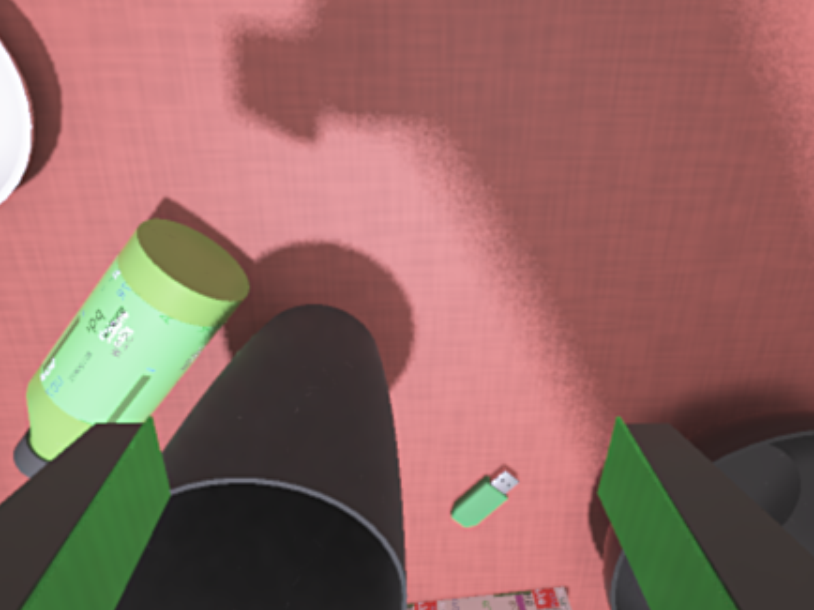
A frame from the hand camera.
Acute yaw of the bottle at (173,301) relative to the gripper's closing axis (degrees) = 51
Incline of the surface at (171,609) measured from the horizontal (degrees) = 89
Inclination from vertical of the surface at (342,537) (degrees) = 3
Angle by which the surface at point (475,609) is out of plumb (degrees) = 0
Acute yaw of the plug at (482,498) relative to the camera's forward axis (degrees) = 47
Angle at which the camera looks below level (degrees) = 67
